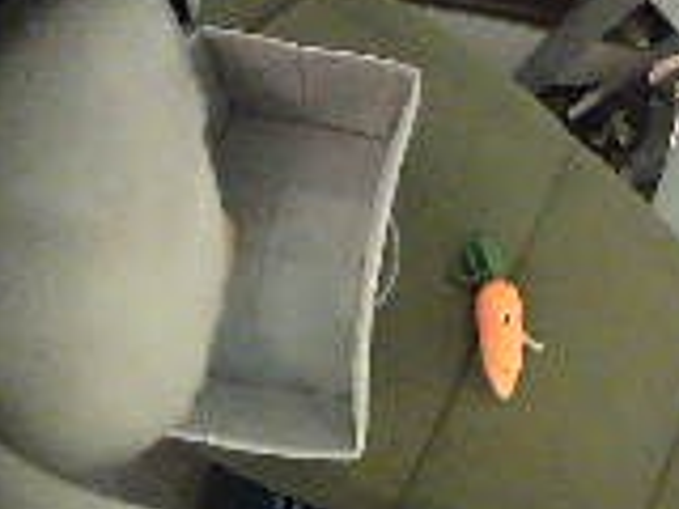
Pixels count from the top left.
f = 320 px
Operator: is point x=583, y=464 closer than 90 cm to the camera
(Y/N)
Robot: Y
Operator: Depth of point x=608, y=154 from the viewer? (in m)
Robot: 3.428 m
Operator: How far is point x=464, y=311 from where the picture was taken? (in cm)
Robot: 41.0 cm
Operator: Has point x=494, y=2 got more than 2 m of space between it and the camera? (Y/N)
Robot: Y
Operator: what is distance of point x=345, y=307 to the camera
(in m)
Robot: 0.395 m
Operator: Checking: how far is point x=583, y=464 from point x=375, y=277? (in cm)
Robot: 50.9 cm
